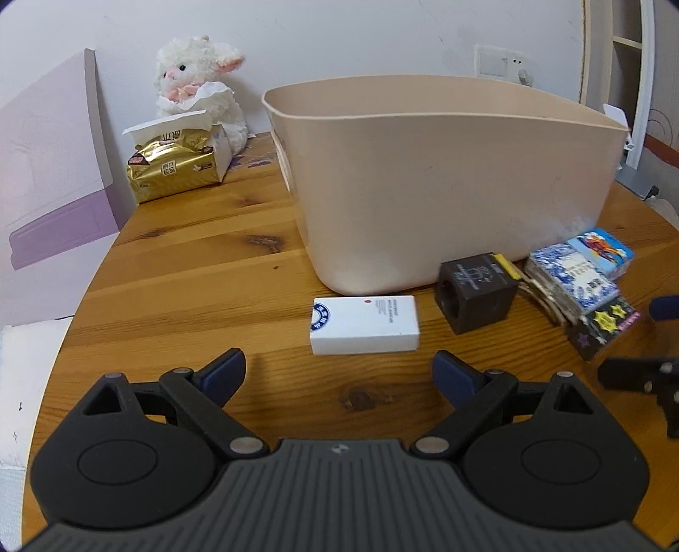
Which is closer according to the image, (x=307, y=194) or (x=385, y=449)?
(x=385, y=449)

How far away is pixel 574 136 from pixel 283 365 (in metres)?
0.22

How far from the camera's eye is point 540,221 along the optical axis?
18.4cm

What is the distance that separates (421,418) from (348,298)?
82 millimetres

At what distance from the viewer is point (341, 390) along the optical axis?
0.16 metres

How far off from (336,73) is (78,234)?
608 mm

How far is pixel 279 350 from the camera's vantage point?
7.21 inches

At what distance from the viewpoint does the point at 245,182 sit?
14.87 inches

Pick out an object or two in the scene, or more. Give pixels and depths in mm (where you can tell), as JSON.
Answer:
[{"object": "gold tissue pack", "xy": [178, 166], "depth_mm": 356}, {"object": "small black starred pack", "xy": [603, 327], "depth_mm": 141}, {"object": "beige plastic bin", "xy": [446, 183], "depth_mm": 146}, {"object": "bright blue cartoon pack", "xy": [603, 252], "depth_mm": 193}, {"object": "dark brown box", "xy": [478, 293], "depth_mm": 161}, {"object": "lilac panel", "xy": [55, 170]}]

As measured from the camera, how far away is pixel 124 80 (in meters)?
0.42

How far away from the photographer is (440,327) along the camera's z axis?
18.6 cm

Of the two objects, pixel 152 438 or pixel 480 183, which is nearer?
pixel 152 438

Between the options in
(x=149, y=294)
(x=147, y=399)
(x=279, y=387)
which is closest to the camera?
(x=147, y=399)

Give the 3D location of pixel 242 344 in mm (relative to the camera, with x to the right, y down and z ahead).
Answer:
(-62, 42, 188)

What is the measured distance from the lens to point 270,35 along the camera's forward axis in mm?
449

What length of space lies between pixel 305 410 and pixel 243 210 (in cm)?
23.2

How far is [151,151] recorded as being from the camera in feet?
1.17

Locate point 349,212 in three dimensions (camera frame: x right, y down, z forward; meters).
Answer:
(0.004, -0.031, 0.153)
